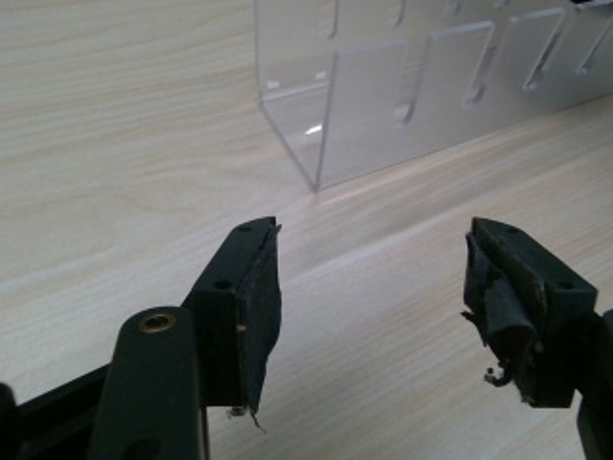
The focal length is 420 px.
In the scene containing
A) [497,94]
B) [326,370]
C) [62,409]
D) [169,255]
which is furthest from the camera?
[497,94]

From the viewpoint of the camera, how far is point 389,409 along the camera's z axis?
13.9 cm

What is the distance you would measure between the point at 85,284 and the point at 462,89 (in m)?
0.167

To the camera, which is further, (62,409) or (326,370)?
(326,370)

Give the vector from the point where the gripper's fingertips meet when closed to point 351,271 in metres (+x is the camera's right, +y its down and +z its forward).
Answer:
(0.000, 0.009, 0.056)

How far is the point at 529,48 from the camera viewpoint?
0.168m

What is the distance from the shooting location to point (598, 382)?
0.209 ft

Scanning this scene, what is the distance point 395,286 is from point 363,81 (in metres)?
0.079

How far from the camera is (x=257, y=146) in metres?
0.203

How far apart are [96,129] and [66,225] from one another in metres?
0.054

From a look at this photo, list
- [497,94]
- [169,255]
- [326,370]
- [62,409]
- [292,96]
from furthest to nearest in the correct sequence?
[292,96] > [497,94] > [169,255] > [326,370] > [62,409]

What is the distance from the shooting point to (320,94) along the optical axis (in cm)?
22.6

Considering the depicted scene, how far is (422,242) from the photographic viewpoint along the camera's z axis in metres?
0.178

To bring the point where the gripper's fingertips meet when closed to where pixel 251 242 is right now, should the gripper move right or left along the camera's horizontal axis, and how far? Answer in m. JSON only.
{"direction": "left", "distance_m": 0.030}

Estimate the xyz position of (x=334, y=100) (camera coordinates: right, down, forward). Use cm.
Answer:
(1.0, -4.4, 14.1)

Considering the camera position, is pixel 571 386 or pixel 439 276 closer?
pixel 571 386

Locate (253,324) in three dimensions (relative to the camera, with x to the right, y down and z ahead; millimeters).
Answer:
(-10, 18, 78)

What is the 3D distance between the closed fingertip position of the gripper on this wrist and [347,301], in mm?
52

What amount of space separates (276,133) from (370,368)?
0.400 feet

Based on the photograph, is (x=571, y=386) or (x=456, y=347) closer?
(x=571, y=386)

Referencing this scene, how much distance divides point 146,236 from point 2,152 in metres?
0.080

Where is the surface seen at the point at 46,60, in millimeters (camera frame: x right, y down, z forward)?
(-135, -89, 227)

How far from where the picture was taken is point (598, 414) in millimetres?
63

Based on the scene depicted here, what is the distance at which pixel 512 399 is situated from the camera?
142mm

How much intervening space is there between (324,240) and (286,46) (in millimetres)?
94

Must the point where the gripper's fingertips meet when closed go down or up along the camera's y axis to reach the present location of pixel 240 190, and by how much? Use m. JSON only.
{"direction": "up", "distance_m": 0.025}

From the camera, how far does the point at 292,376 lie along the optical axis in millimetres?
144
